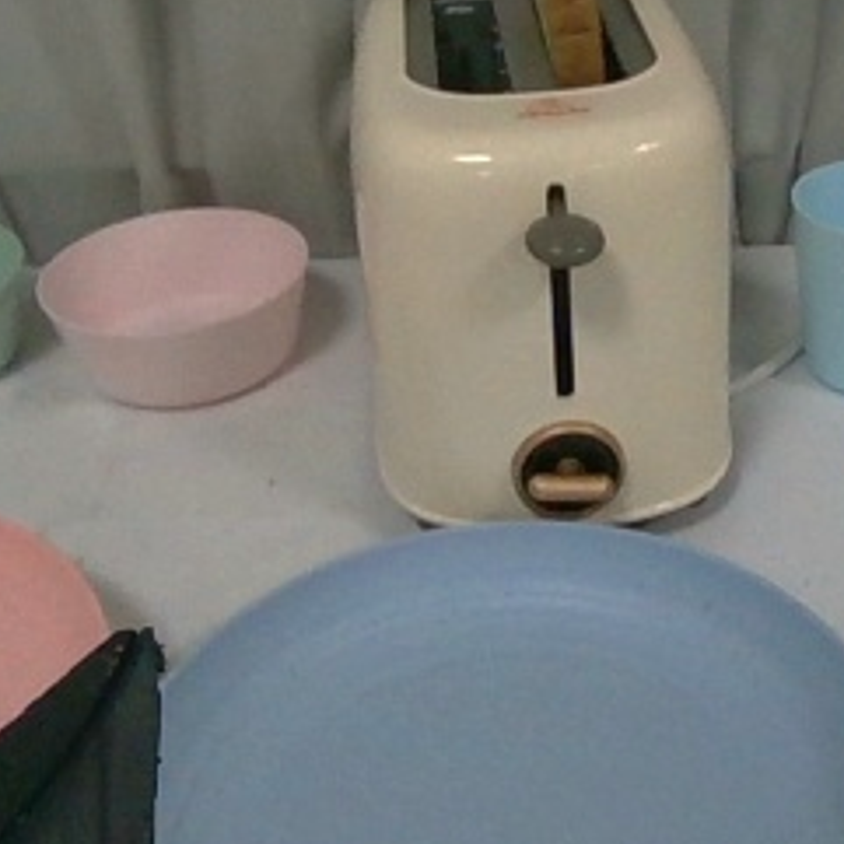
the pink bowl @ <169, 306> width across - 4.5 in
